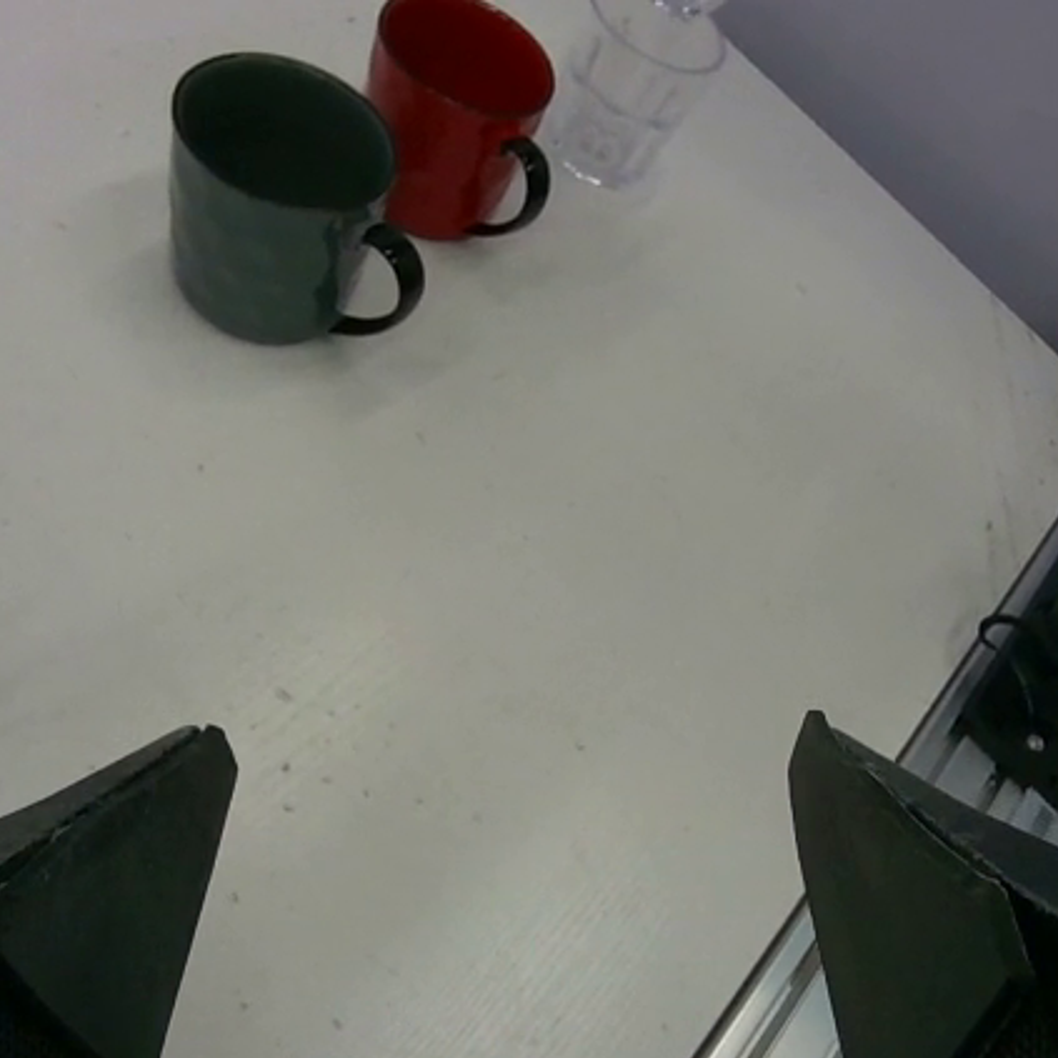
Query: Measure the width of the dark grey-green mug at <281, 163> from the image. (Unit: centimeters) Leave out the unit.
Result: 9.1
Query: Checking: how far is the black handle at <539, 176> from my camera right now (centimeters)? Leave out the unit.
Result: 45.8
Query: In the actual world, the red mug at <461, 76> is how far from the black handle at <539, 176> (centimeters)? Leave out the unit.
Result: 9.3
